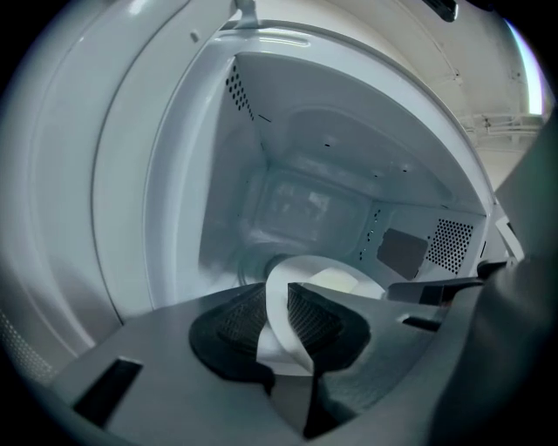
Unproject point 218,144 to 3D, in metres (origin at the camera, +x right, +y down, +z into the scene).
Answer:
(-0.035, -0.045, 0.067)

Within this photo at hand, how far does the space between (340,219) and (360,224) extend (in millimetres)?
59

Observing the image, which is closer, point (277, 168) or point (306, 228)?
point (277, 168)

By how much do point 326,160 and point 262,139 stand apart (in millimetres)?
117

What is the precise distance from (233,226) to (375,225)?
0.316m

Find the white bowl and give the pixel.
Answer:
[272,293]

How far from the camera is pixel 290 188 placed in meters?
0.304

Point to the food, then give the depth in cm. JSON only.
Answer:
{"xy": [339, 280], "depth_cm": 15.5}

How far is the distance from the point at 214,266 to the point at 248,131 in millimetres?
142

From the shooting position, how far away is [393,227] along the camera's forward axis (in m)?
0.218

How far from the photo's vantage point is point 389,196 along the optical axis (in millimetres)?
224

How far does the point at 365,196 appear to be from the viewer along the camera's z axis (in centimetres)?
28.4

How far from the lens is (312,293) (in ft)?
0.281

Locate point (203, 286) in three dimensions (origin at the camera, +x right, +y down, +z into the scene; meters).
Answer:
(-0.069, 0.061, 0.105)

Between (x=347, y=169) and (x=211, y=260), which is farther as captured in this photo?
(x=347, y=169)

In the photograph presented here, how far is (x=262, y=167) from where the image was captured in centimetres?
25.1

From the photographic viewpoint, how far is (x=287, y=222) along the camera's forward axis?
0.320 m

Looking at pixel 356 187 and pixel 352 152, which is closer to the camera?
pixel 352 152

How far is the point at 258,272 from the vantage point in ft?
0.589
